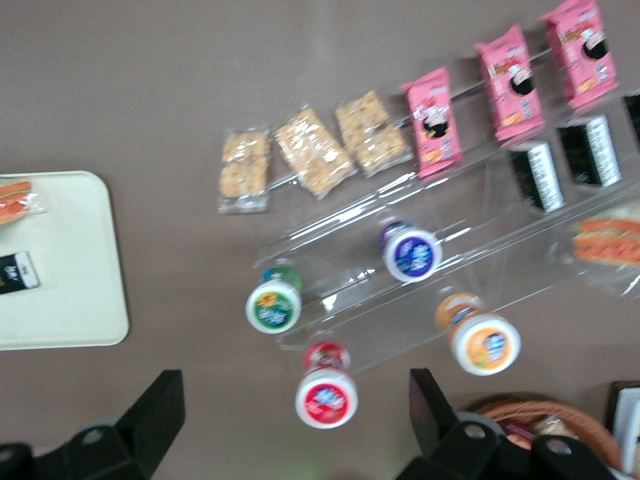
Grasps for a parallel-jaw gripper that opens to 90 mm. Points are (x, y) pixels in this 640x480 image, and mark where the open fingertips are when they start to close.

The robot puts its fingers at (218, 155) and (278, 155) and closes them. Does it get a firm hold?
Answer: Yes

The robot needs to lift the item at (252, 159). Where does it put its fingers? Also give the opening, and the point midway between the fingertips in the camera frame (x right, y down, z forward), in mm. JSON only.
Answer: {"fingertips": [[215, 170], [276, 170]], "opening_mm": 83, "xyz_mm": [-108, -97, 533]}

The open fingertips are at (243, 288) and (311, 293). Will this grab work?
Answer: Yes

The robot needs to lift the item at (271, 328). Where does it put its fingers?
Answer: [[244, 288], [308, 310]]

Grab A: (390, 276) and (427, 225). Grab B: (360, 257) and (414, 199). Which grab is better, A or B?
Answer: A

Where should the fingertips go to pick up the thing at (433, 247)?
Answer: [[381, 274], [433, 225]]

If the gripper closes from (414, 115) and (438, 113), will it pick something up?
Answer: No

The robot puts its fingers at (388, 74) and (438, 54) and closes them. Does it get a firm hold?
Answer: No

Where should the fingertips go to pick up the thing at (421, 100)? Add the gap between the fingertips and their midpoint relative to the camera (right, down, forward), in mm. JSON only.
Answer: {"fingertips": [[397, 145], [460, 116]], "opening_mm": 89, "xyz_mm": [137, -144, 505]}

